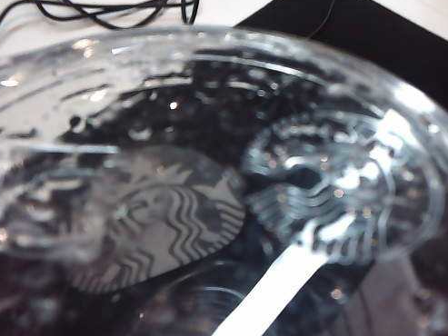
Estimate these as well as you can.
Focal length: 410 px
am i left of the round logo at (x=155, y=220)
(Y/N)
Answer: N
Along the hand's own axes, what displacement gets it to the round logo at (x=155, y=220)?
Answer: 28 mm to the left, then 35 mm down, then 77 mm forward
